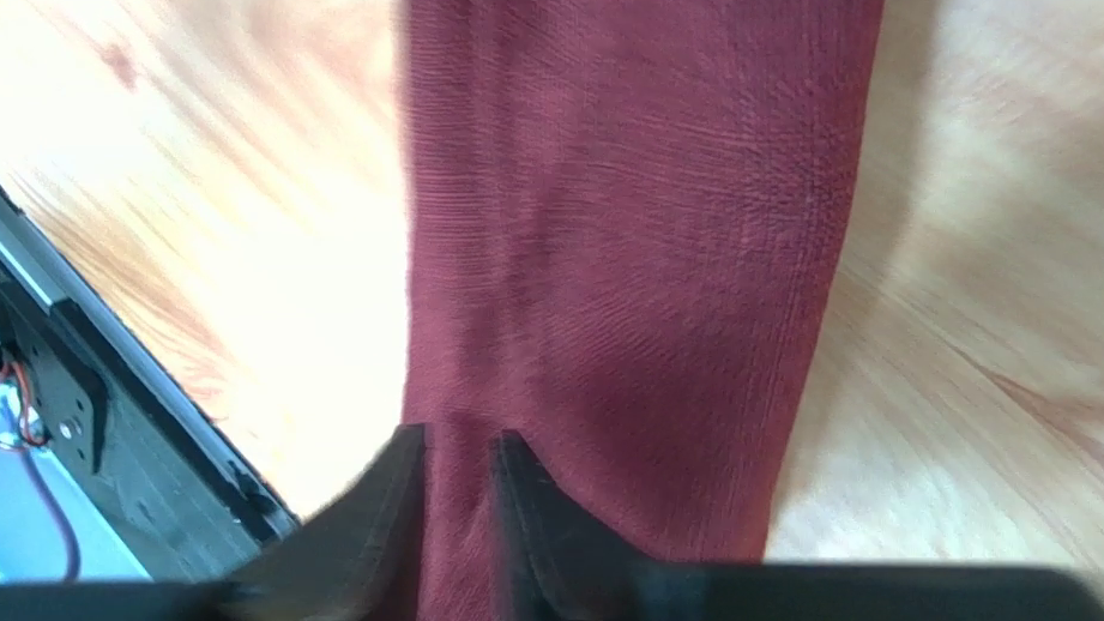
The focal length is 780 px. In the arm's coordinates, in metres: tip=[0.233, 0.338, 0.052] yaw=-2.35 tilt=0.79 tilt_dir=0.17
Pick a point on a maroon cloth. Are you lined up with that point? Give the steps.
Maroon cloth: pixel (641, 58)
Going straight down, the gripper lands at: (546, 381)
Offset right in the picture: about 0.017 m
Offset up in the picture: about 0.069 m
Picture right, in the arm's axes = (cos(yaw), sin(yaw)) = (cos(-2.35), sin(-2.35)) = (-0.703, -0.711)
Picture up, in the arm's axes = (-sin(yaw), cos(yaw)) = (0.711, -0.703)
Move = offset right * picture right + offset up * picture up = 0.017 * (-0.703, -0.711) + 0.069 * (0.711, -0.703) = (0.037, -0.061) m
New position = tip + move = (0.233, 0.338) + (0.037, -0.061) = (0.270, 0.277) m
Length of the move = sqrt(0.037^2 + (-0.061)^2) = 0.071 m
Lined up (within 0.02 m)? 0.071 >= 0.02, so no
